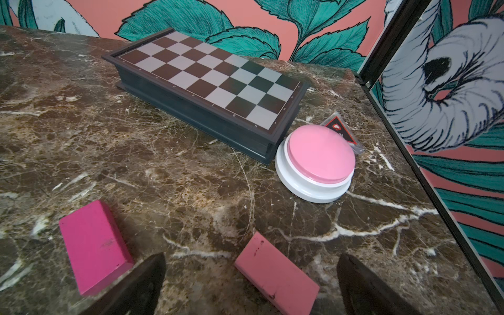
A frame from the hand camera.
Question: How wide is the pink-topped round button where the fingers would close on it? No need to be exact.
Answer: Best guess: 7 centimetres.

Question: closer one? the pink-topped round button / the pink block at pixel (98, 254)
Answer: That's the pink block.

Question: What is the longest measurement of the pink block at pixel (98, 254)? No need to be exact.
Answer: I'd say 6 centimetres.

